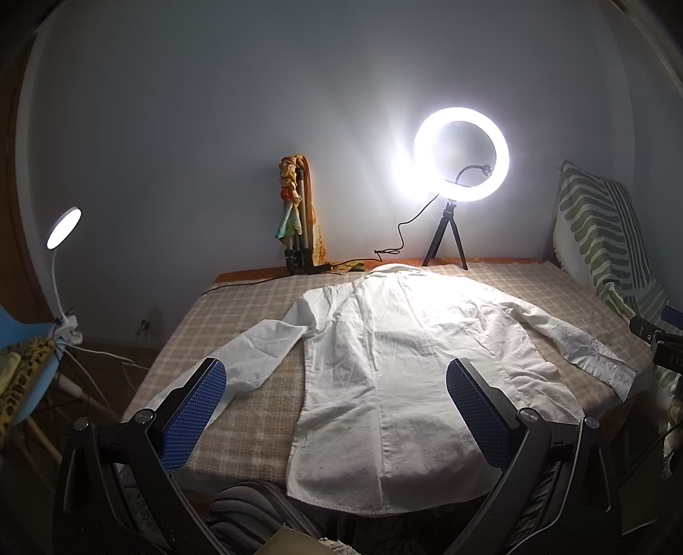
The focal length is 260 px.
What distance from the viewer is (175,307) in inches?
37.15

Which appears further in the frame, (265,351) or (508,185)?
(508,185)

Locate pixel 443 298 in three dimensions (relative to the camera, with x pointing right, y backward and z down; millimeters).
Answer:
(262, -610, 37)

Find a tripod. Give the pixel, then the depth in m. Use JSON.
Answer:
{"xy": [450, 213], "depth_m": 0.729}

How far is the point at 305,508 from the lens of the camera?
0.24m

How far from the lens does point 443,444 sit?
289mm

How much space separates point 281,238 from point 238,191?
0.708 ft

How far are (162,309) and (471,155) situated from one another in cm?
128.8

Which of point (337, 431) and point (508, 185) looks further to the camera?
point (508, 185)

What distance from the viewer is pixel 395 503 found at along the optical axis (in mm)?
236

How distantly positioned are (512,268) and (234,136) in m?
1.00

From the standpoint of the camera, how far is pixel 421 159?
0.66 metres

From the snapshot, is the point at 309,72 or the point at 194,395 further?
the point at 309,72

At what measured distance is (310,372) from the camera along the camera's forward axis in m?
0.43

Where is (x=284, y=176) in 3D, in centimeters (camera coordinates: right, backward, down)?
(-14.3, -66.1, -29.2)

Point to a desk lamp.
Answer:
[65, 222]

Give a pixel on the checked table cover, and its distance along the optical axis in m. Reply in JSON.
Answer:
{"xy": [256, 404], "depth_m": 0.372}

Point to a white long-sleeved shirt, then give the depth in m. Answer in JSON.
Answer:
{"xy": [409, 366], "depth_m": 0.429}

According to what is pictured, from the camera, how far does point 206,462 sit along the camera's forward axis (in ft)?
0.90

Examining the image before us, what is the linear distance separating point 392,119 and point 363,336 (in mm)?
616

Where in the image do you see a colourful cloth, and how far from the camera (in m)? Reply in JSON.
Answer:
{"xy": [296, 222], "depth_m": 0.732}

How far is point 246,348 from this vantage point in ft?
1.48
